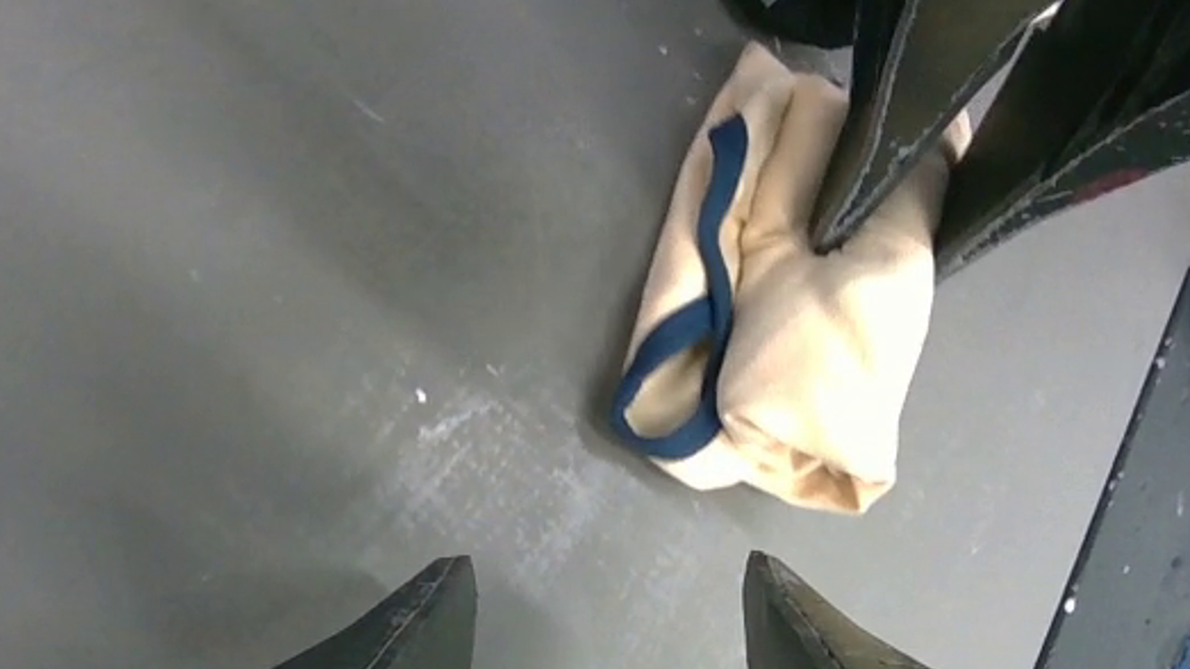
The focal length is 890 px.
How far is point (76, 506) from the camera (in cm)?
13.7
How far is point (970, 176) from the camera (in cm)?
17.8
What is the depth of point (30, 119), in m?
0.137
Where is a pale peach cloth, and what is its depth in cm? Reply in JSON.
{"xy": [831, 326], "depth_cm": 18.1}
